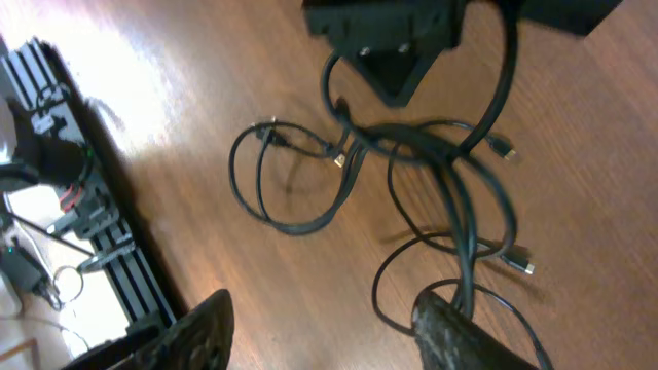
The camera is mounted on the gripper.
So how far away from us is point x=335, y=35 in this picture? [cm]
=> 15.2 cm
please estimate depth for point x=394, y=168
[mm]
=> 414 mm
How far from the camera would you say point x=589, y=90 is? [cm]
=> 39.2 cm
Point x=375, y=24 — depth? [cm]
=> 14.4 cm
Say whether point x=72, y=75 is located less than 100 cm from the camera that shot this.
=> Yes
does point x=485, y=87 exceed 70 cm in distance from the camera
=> No
